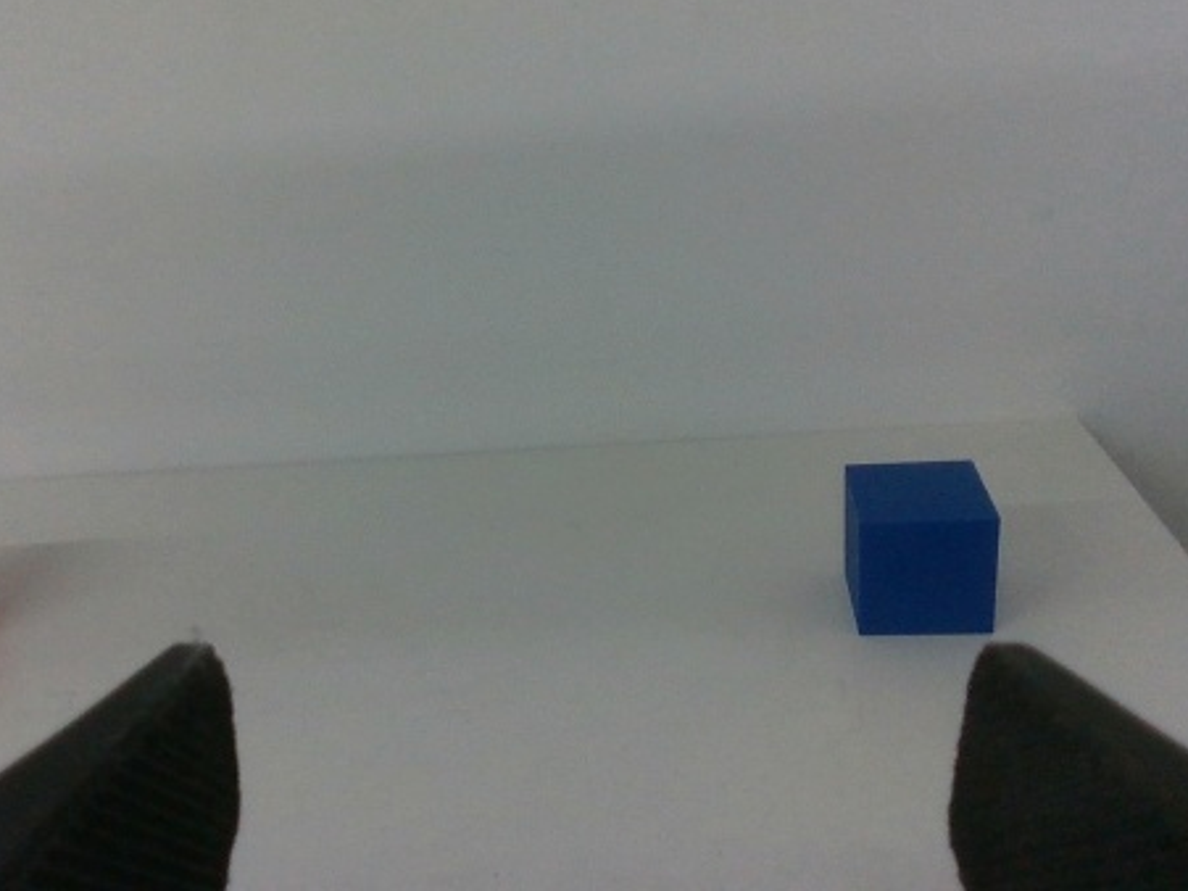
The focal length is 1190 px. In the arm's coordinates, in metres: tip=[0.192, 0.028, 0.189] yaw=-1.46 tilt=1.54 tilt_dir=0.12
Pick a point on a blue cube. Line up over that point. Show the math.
Blue cube: pixel (920, 546)
Going straight down, the gripper lands: below the image
Error right in the image ≈ 0.127 m
Error up in the image ≈ 0.298 m
Image right, in the arm's axes = (cos(yaw), sin(yaw)) = (cos(-1.46), sin(-1.46)) = (0.111, -0.994)
Image up, in the arm's axes = (-sin(yaw), cos(yaw)) = (0.994, 0.111)
Move = error right * image right + error up * image up = 0.127 * (0.111, -0.994) + 0.298 * (0.994, 0.111) = (0.310, -0.093) m
Target = tip + move = (0.192, 0.028) + (0.310, -0.093) = (0.502, -0.065) m
Distance to move = sqrt(0.310^2 + (-0.093)^2) = 0.324 m
Already lined up (within 0.02 m)? 0.324 >= 0.02, so no
